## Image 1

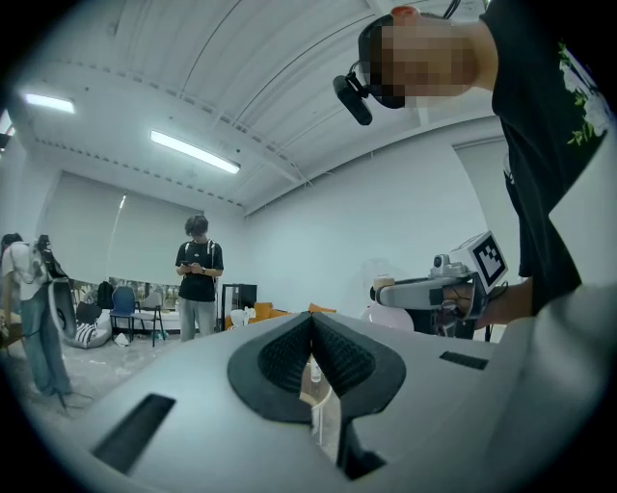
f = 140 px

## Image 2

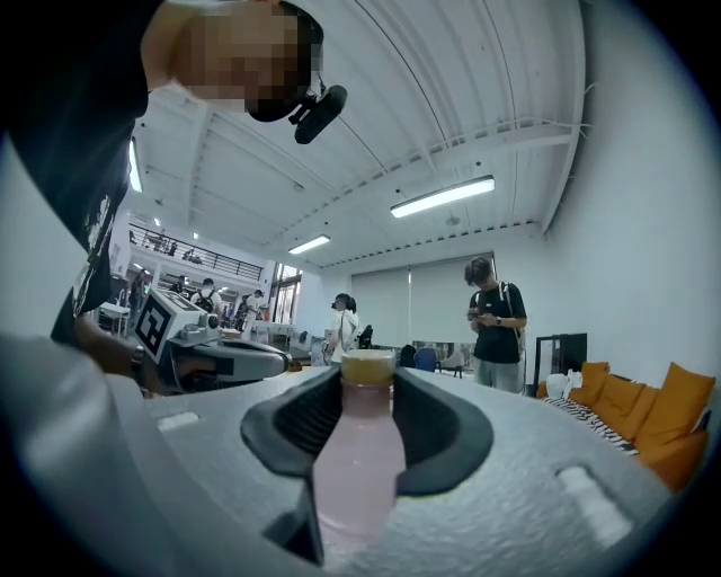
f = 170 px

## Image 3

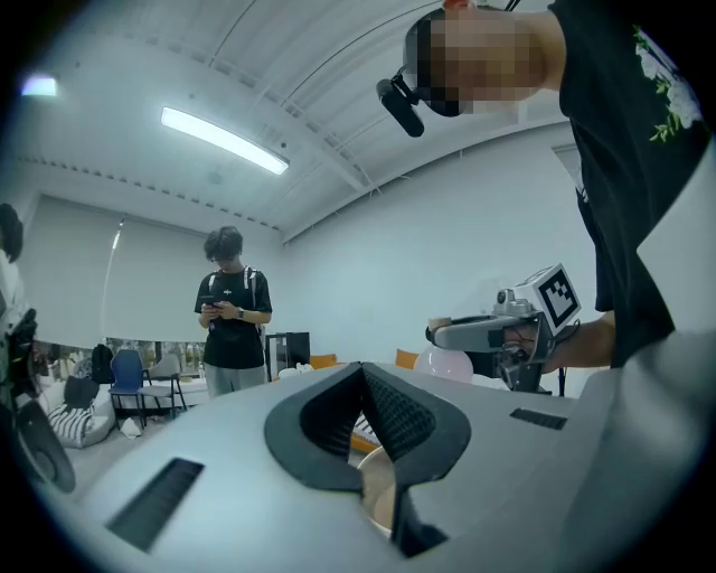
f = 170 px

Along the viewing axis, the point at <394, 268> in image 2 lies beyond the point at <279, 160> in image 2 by 258 centimetres.
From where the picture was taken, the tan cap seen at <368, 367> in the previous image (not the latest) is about 10 centimetres away.
